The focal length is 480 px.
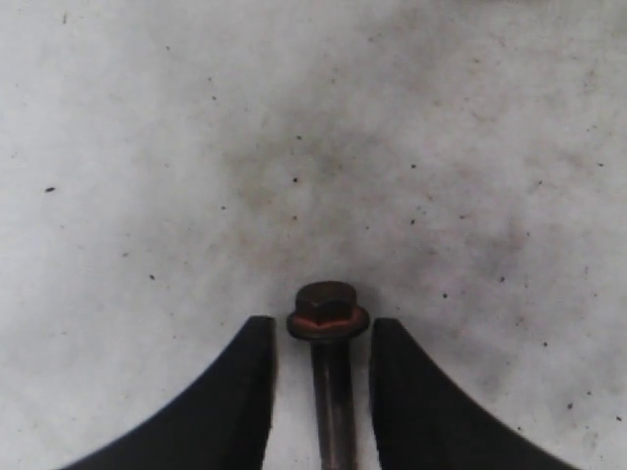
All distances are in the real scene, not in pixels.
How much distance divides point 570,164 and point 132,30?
0.11 m

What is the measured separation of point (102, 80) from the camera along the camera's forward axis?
12.3cm

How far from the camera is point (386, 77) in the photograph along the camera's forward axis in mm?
120

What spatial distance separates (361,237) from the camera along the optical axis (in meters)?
0.12

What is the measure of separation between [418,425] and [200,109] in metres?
0.09

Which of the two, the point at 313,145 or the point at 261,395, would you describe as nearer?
the point at 261,395

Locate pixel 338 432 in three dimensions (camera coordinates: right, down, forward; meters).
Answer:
(0.006, 0.056, 0.125)

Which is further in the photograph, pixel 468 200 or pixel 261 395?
pixel 468 200

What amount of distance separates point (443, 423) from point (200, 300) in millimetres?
75

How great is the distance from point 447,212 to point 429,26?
4.6 cm

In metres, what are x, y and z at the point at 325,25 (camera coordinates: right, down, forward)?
(0.003, -0.046, 0.119)

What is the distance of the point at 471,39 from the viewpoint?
0.12 metres

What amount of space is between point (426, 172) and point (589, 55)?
47mm

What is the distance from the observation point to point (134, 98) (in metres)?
0.12

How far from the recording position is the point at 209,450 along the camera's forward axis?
6.4cm

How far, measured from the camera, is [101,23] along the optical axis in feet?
0.40

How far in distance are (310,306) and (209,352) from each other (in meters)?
0.04

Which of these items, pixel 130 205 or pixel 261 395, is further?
pixel 130 205

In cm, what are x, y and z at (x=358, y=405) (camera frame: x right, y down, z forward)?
(1.2, 5.2, 13.1)

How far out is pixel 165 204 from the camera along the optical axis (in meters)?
0.13

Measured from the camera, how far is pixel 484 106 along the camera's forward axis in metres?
0.12
